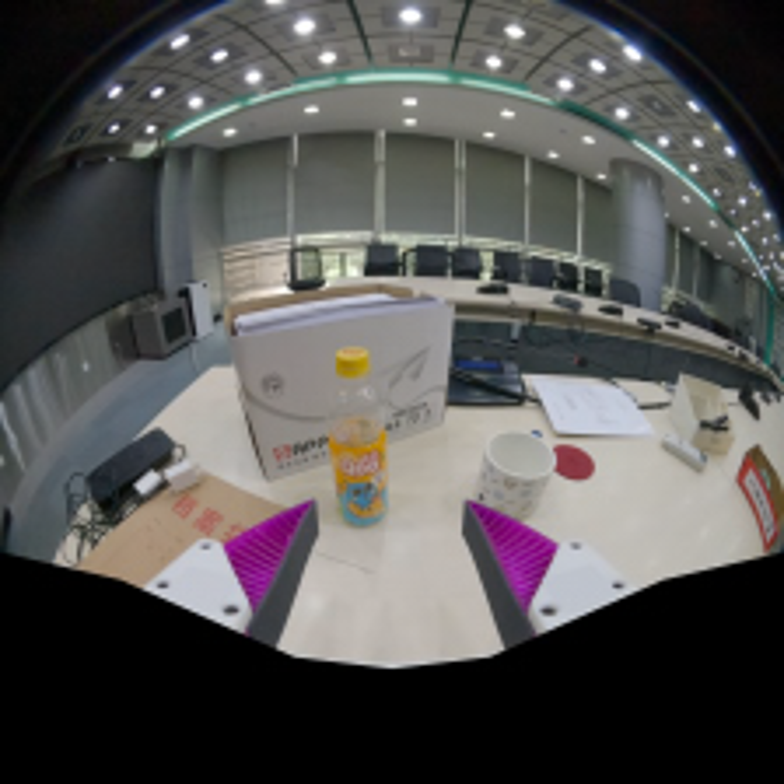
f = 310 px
[request] If the image were spun half a turn in its own plane, would the cup lie to the left or right of the bottle at [358, 435]?
[reply] left
[request] If this photo were mirrored horizontally, would the cup appear to the left or right of the bottle at [358, 435]?
[reply] left
